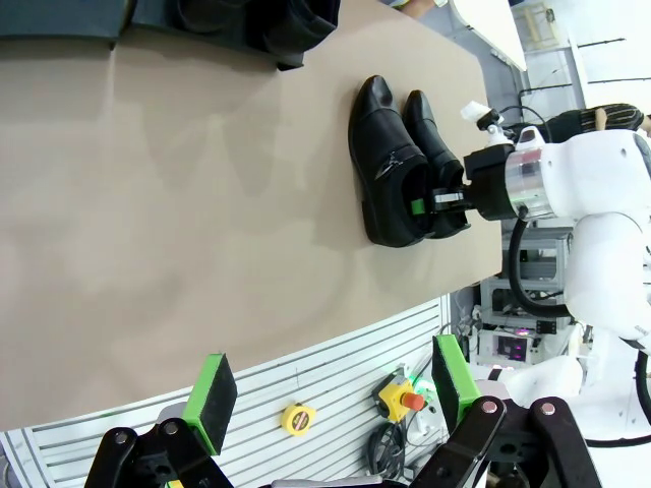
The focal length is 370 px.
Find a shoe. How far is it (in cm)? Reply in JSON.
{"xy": [394, 172], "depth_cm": 51.0}
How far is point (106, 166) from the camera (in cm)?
32.6
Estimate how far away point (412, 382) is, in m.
0.865
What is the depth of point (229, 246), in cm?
42.4
